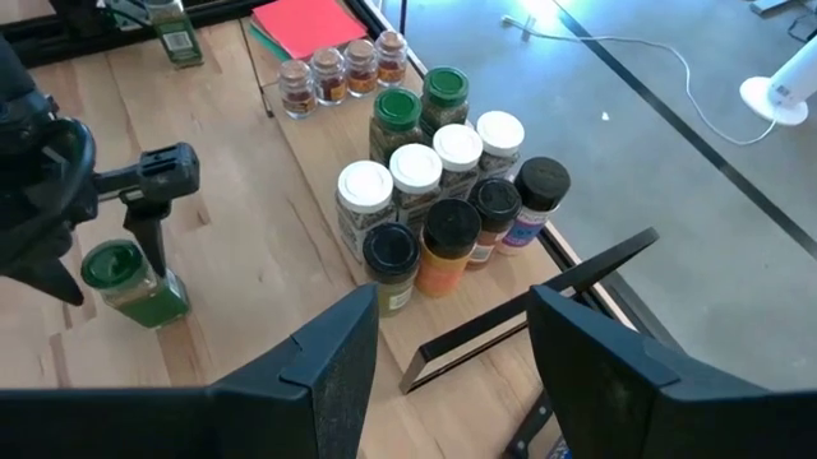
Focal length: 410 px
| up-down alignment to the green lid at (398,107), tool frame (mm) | up by 28 |
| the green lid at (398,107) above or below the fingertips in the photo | above |
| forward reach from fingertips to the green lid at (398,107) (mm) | 301 |
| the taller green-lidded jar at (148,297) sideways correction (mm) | left by 242 |
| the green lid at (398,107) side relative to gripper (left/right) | left |
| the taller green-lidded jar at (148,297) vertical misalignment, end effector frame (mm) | down by 123 |
